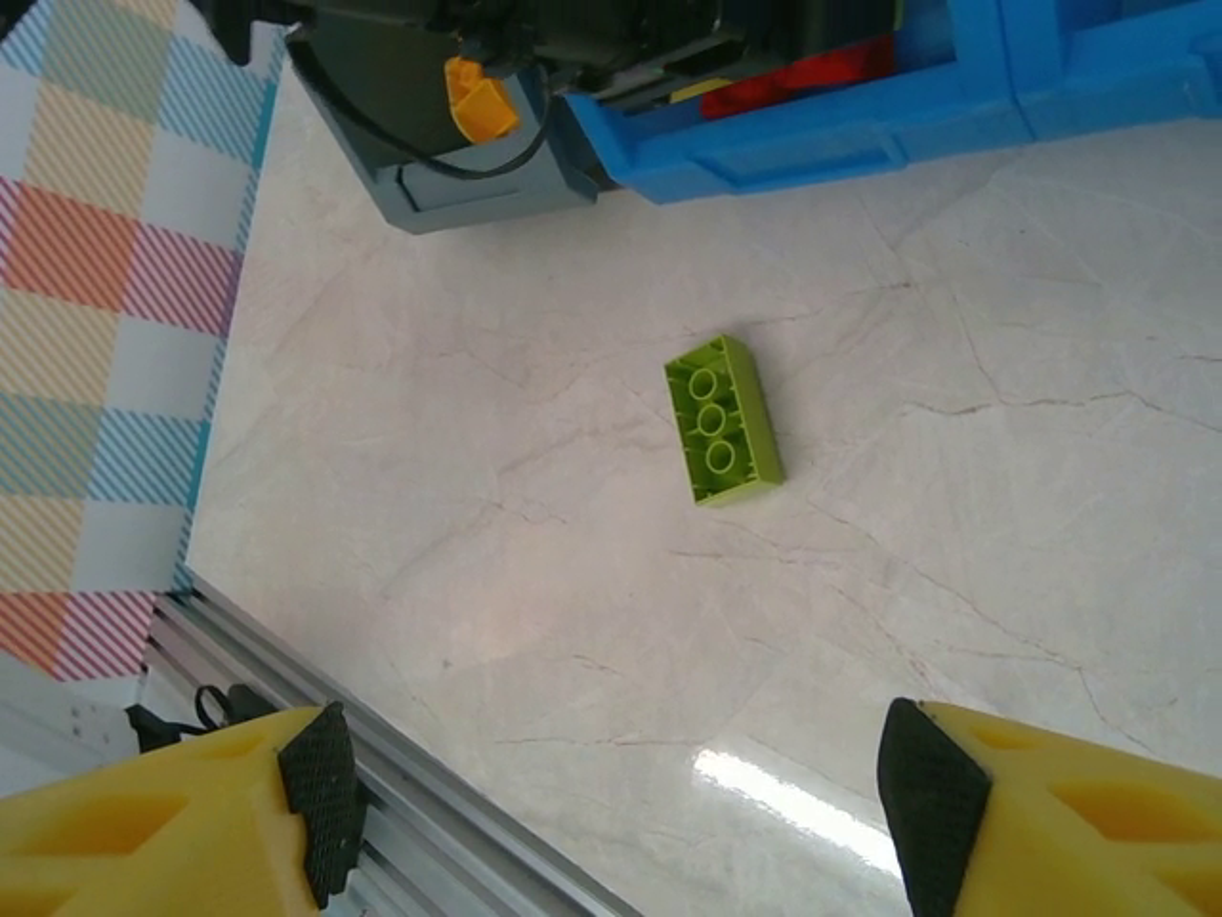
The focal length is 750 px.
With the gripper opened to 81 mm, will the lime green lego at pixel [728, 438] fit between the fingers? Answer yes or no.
yes
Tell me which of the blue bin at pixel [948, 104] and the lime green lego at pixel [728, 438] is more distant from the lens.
The lime green lego sits farther back.
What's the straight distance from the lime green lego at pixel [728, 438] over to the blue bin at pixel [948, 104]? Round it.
I'd say 14 cm.
